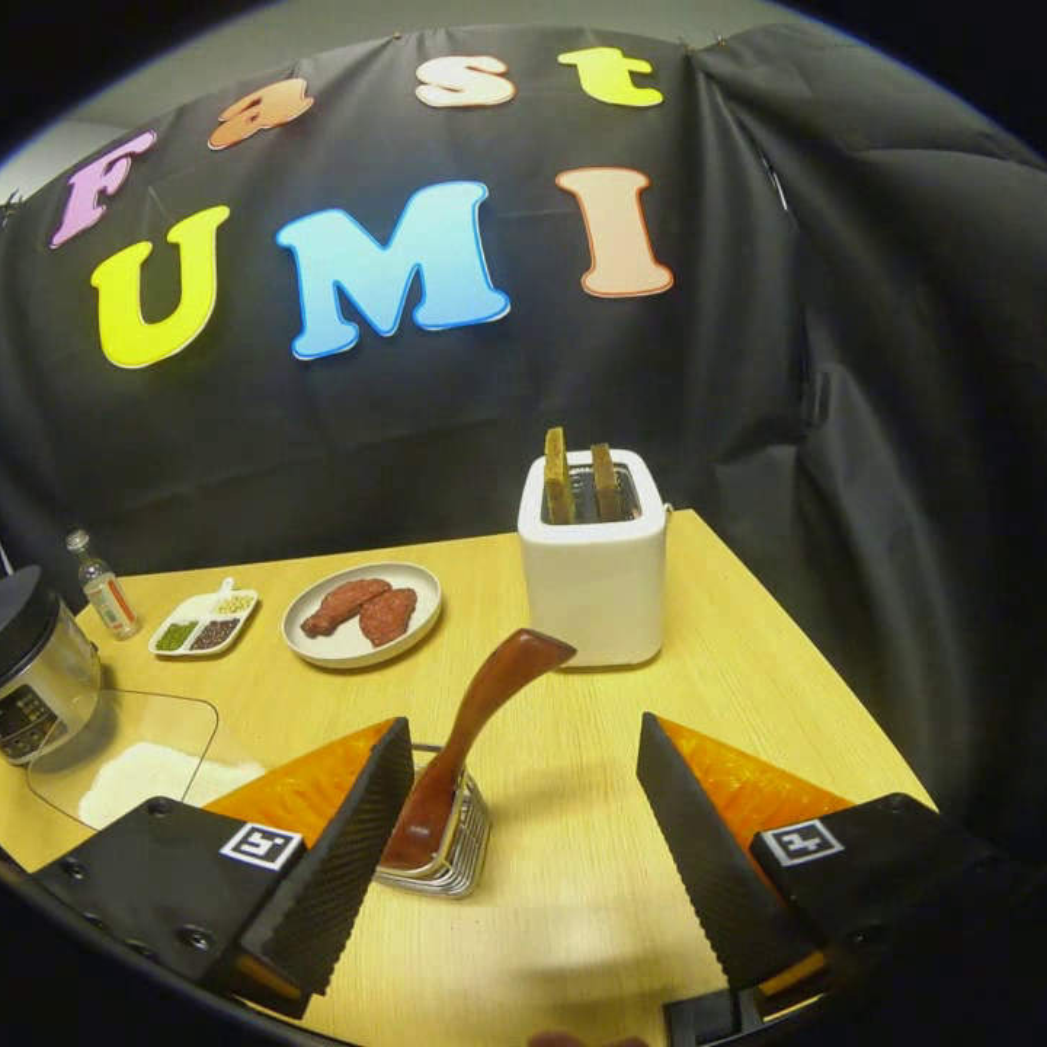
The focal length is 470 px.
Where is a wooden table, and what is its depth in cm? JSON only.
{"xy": [753, 698], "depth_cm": 32.6}
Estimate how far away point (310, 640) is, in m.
0.49
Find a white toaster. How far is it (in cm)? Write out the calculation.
Location: (595, 560)
Endpoints: (523, 561), (664, 555)
Span in pixels = √((664 - 523)² + (561 - 555)²) = 141 px
True span ≈ 11.1 cm
Depth = focal length × true span / span in pixels = 470 × 11.1 / 141 = 37.0 cm
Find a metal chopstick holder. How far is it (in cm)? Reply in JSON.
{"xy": [452, 852], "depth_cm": 18.5}
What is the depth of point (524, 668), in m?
0.20
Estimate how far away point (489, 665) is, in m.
0.20
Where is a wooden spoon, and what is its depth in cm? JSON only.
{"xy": [479, 713], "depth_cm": 20.2}
